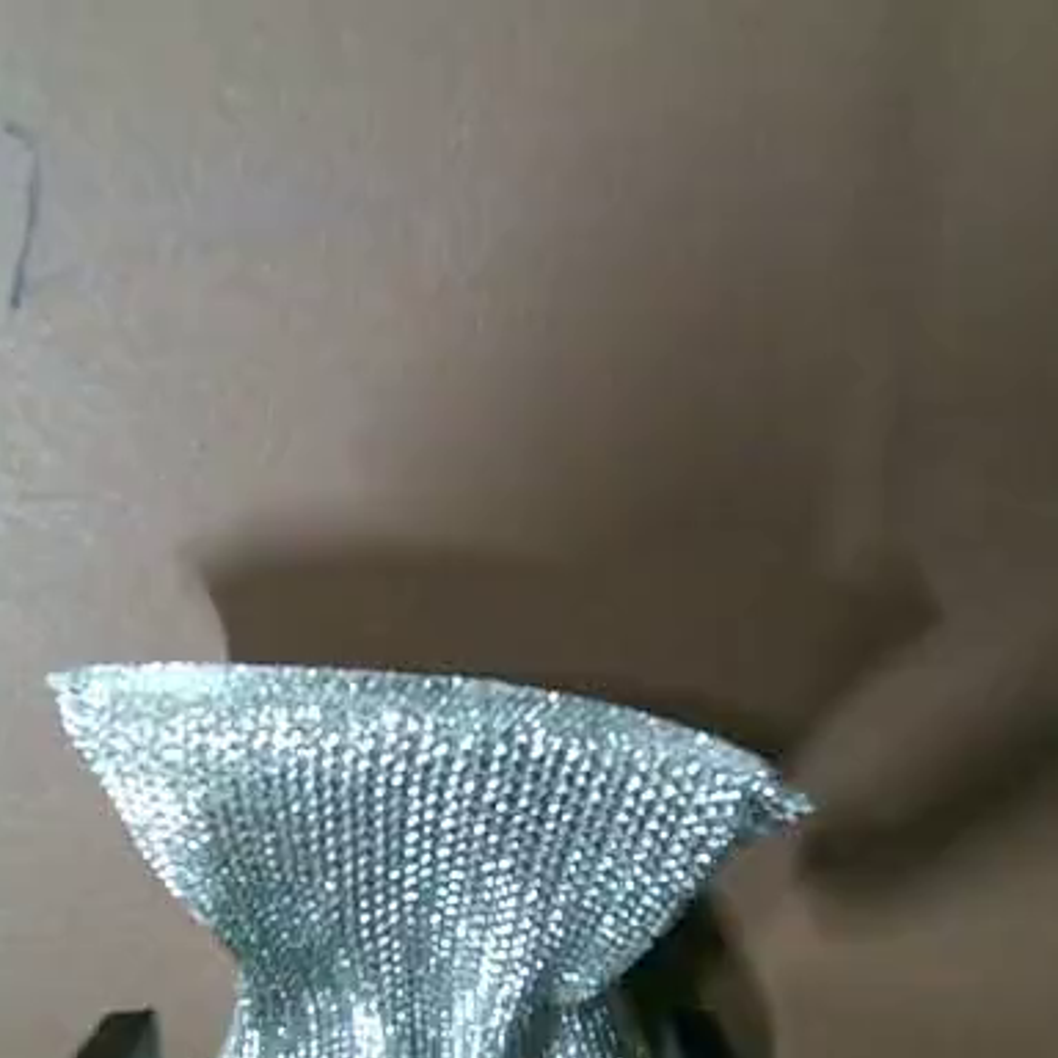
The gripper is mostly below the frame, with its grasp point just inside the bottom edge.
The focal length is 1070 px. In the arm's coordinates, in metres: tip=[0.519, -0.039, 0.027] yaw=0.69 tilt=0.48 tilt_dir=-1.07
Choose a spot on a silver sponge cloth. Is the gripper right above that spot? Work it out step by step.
Silver sponge cloth: pixel (431, 921)
Spot straight below the gripper: (422, 1020)
Error right in the image: about 0.002 m
Error up in the image: about 0.021 m
Image right, in the arm's axes = (cos(yaw), sin(yaw)) = (cos(0.69), sin(0.69)) = (0.771, 0.637)
Image up, in the arm's axes = (-sin(yaw), cos(yaw)) = (-0.637, 0.771)
Move = error right * image right + error up * image up = 0.002 * (0.771, 0.637) + 0.021 * (-0.637, 0.771) = (-0.012, 0.017) m
New position = tip + move = (0.519, -0.039) + (-0.012, 0.017) = (0.507, -0.022) m
Length of the move = sqrt((-0.012)^2 + 0.017^2) = 0.021 m
Lined up (within 0.02 m)? 0.021 >= 0.02, so no
